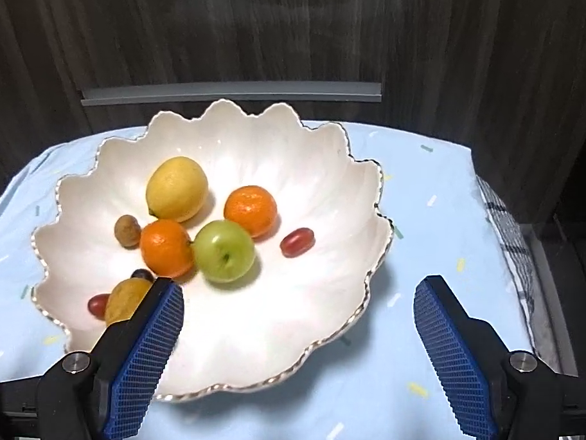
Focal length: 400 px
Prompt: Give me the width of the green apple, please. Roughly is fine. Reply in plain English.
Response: I'd put it at 5 centimetres.

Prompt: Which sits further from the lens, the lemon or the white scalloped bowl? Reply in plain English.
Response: the lemon

